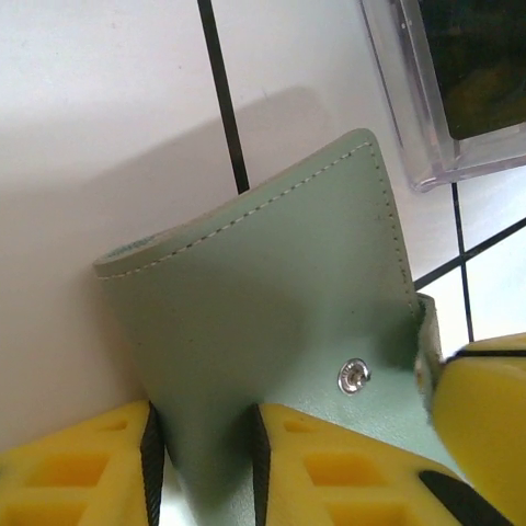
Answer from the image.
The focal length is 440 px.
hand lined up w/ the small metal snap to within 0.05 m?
yes
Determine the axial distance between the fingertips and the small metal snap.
about 0.012 m
